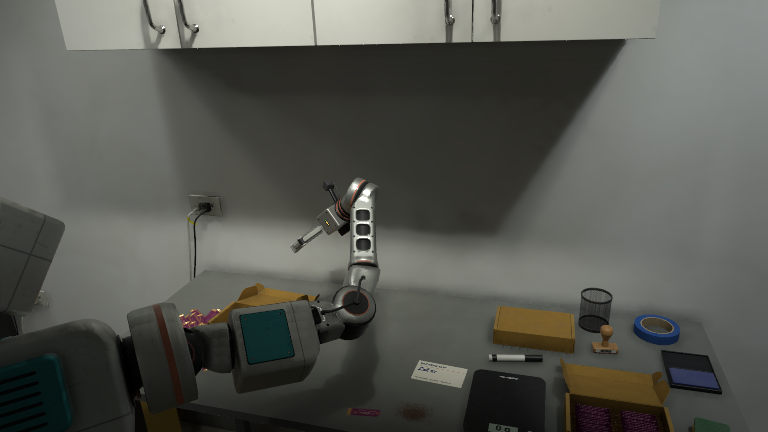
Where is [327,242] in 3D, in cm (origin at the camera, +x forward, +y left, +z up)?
(180.5, 18.6, -8.7)

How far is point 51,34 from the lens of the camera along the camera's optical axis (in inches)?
71.26

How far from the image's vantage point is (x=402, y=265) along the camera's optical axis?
5.768ft

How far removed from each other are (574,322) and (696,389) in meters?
0.357

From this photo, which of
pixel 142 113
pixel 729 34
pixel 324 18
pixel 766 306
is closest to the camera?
pixel 324 18

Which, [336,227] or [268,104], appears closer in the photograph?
[336,227]

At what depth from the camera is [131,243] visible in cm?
204.7

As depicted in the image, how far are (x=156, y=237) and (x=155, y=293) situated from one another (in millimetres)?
247

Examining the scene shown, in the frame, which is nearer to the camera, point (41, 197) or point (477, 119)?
point (477, 119)

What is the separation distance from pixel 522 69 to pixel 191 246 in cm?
128.0

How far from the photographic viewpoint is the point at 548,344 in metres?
1.435

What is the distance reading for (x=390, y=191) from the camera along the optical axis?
1676 millimetres

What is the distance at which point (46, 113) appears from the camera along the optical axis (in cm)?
193.6

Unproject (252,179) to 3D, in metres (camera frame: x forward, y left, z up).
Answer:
(1.798, 0.430, 0.119)

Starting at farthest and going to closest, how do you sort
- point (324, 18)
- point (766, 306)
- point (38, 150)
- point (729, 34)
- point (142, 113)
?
point (38, 150) > point (142, 113) > point (766, 306) > point (729, 34) > point (324, 18)

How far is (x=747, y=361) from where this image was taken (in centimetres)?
155.9

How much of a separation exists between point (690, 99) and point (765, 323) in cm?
66.7

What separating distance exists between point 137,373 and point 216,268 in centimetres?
104.5

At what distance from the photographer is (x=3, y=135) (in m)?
2.029

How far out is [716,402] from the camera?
1.240m

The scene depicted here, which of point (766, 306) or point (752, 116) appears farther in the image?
point (766, 306)

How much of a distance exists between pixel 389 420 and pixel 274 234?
32.71 inches

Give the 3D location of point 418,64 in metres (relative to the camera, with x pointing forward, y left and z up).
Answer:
(1.513, -0.095, 0.417)
